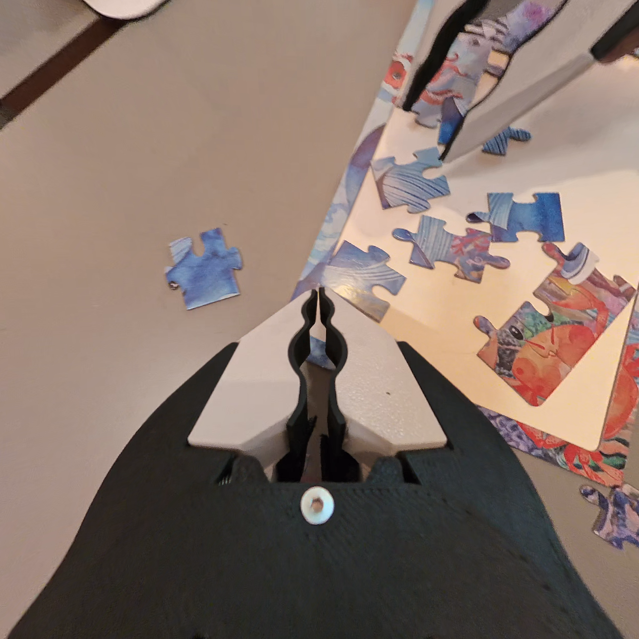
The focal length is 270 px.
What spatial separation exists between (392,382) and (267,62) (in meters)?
0.237

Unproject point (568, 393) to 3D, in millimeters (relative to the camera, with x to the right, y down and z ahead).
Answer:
(150, 44, 162)

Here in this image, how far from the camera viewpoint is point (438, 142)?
0.600 feet

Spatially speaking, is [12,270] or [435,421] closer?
[435,421]

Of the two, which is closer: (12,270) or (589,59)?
(589,59)

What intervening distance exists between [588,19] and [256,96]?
0.174 meters

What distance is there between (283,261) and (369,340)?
9.8 cm

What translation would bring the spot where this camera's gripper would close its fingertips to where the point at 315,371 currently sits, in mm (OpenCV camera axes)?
(-3, 47, 11)

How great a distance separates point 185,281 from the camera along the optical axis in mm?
169

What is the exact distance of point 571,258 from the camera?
172 millimetres

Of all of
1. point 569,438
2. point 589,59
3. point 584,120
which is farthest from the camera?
point 584,120

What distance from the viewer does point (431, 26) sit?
0.425 ft

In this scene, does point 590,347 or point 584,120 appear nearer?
point 590,347

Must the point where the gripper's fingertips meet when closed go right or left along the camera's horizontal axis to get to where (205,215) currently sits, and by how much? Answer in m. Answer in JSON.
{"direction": "left", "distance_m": 0.075}

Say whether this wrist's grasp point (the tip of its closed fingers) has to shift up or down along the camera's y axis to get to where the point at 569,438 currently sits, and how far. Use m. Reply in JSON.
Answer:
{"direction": "down", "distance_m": 0.085}

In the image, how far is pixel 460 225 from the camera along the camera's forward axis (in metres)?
0.176

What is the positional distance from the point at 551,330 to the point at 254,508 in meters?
0.197

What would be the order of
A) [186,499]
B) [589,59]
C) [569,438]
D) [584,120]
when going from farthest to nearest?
[584,120]
[569,438]
[589,59]
[186,499]

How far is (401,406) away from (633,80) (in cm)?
30.1

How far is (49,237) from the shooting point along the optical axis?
0.567 feet

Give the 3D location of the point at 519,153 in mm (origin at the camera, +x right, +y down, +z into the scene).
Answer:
(136, -113, 182)

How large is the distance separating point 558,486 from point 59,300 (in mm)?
320

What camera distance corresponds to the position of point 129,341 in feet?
0.540

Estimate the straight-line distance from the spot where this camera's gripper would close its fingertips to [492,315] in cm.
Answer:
11.0

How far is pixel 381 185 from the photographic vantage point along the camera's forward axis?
0.588 feet

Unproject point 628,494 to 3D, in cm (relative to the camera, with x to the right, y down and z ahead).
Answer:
(17.7, 10.0, 15.4)

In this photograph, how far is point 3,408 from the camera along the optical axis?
0.521 feet
